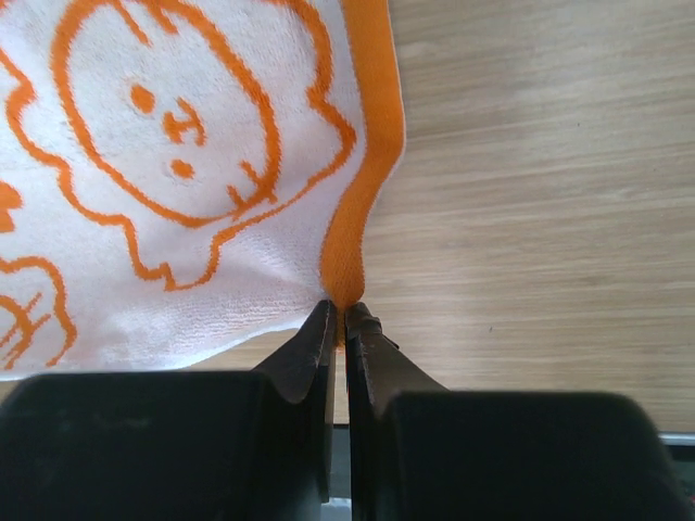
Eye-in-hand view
depth from camera for pixel <131, 92>
(in m) Round it. Tell me briefly. 0.18 metres.
Depth to pixel <109, 314>, please. (in m) Round it. Tell me briefly. Its depth is about 0.26 metres.
In terms of depth, which comes first from the camera: pixel <629, 345> or pixel <416, 29>? Tell me briefly. Closer: pixel <416, 29>
Compute the depth of pixel <87, 296> in camera coordinates. (in m) Round it. Tell me briefly. Looks like 0.26 metres.
how far apart pixel <131, 92> and pixel <335, 21>
(in m) Round it. Tell me briefly. Estimated: 0.09 metres.
Which would the camera see as farther away: pixel <335, 21> or pixel <101, 124>? Tell me briefly. Pixel <101, 124>, it's more distant.
How far would I have to move to get from pixel <109, 314> to pixel <416, 29> in a straight line? (in m) Round it. Tell me briefly. That's roughly 0.24 metres.
What's the as-the-crow-flies distance from pixel <629, 345> to pixel <101, 124>? (in m) Round it. Tell me briefly. Somewhere around 0.28 metres.
